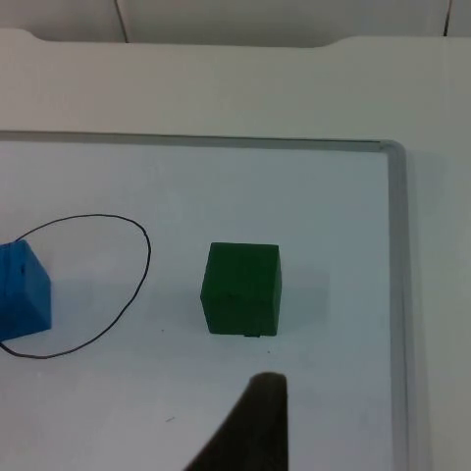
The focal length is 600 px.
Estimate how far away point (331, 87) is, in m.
0.647
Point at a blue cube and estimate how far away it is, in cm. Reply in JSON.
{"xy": [20, 295], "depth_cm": 40.9}
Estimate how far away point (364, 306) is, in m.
0.453
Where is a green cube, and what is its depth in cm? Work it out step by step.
Pixel: (243, 287)
Edge pixels: (239, 335), (243, 243)
Apparent size = √((243 − 239)² + (335 − 243)²) = 92 px
True size ≈ 6.7 cm
Depth = focal length × true size ÷ apparent size = 600 × 6.7 ÷ 92 = 43.7 cm
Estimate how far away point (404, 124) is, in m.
0.601
